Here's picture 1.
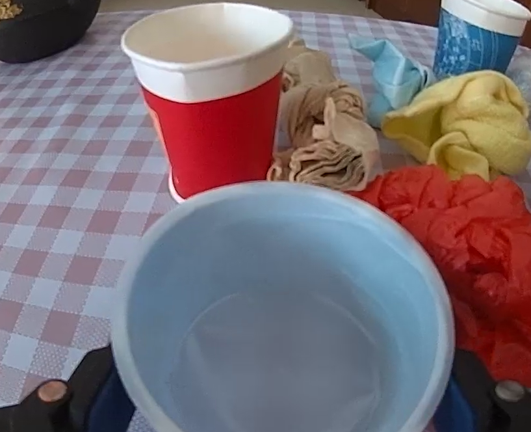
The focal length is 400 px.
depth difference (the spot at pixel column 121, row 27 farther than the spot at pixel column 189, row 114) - 9.4 in.
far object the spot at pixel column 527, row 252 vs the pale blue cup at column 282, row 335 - The pale blue cup at column 282, row 335.
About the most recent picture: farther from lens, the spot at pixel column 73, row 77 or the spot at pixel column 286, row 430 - The spot at pixel column 73, row 77.
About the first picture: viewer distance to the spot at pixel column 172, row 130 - 5.8 in.
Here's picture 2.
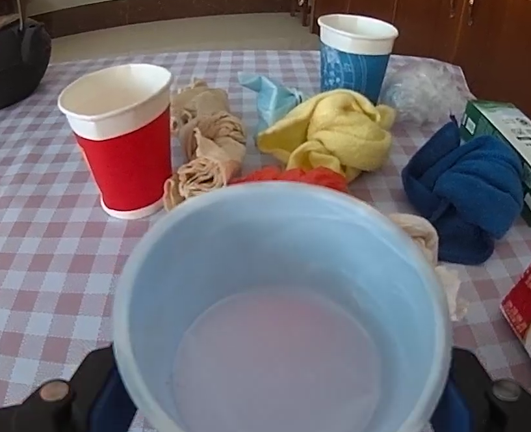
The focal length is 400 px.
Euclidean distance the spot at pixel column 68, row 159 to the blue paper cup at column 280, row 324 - 9.8 in.
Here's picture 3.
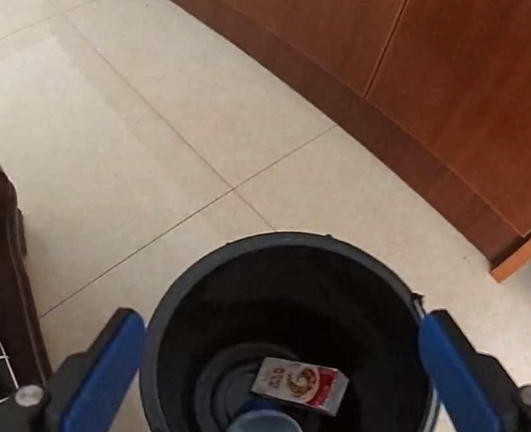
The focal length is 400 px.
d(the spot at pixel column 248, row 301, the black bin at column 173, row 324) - 4.8 in.
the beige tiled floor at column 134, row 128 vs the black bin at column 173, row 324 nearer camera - The black bin.
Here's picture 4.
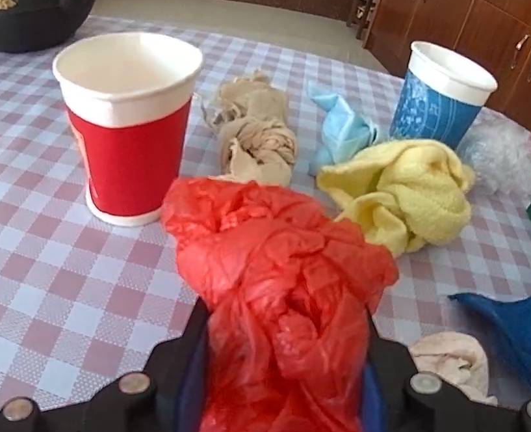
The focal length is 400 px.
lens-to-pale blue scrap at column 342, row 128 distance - 9.1 in.
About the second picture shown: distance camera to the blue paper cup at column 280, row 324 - 5.2 in.
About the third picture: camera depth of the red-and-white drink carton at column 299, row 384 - 16.6 in.
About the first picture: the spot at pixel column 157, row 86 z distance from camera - 5.2 in.
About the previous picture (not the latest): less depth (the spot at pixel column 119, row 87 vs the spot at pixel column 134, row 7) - The spot at pixel column 119, row 87.
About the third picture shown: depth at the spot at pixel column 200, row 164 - 27.2 in.
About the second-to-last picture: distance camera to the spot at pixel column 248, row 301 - 16.4 in.
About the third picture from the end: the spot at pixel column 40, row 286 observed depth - 7.9 in.
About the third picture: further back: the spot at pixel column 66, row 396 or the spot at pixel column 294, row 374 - The spot at pixel column 294, row 374.
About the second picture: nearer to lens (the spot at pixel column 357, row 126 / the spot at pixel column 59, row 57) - The spot at pixel column 357, row 126.
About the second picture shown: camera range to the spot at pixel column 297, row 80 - 16.4 in.
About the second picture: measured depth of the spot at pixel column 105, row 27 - 88.6 in.
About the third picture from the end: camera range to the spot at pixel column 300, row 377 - 4.8 in.
